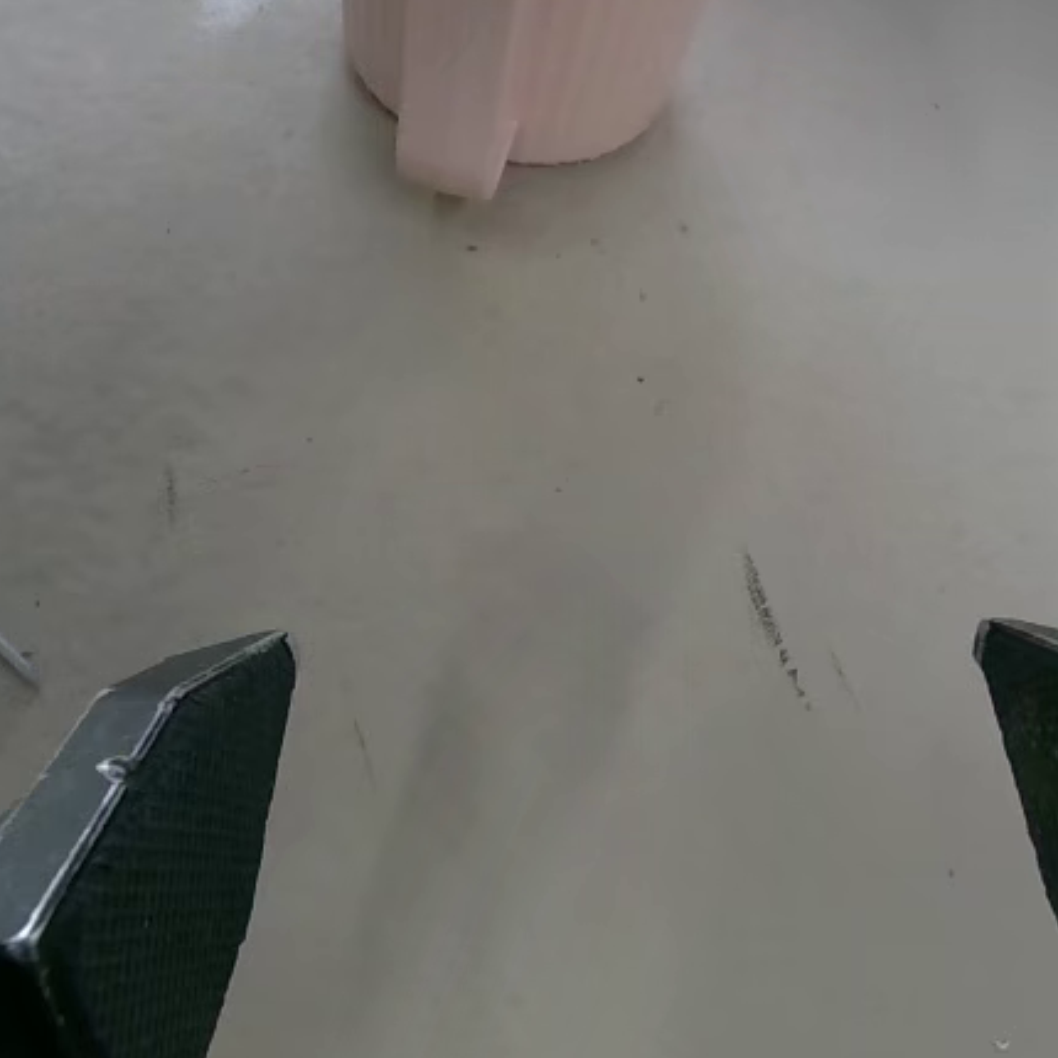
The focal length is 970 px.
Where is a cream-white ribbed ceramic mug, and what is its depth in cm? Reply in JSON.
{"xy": [547, 75], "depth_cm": 17.3}
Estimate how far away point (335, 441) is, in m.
0.163
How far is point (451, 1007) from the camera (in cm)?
12.6
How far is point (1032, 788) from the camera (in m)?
0.092
